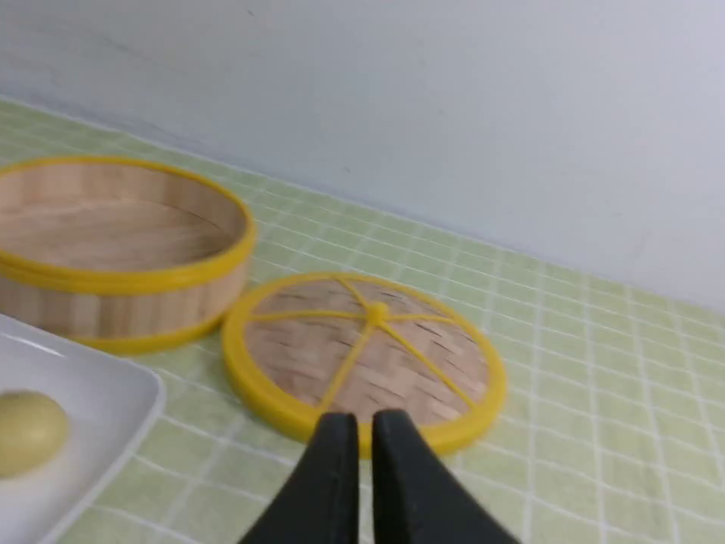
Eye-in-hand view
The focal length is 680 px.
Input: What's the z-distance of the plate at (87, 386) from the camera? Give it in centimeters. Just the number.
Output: 43.0
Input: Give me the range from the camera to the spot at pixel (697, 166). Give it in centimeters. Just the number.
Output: 70.3
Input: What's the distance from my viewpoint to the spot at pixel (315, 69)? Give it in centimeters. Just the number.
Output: 75.6
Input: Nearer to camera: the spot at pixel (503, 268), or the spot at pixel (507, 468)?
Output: spot at pixel (507, 468)
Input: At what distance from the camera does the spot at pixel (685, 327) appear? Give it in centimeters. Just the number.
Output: 71.1
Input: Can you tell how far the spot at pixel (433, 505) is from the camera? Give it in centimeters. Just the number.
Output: 8.3
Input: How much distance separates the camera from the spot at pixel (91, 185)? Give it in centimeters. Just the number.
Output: 59.3
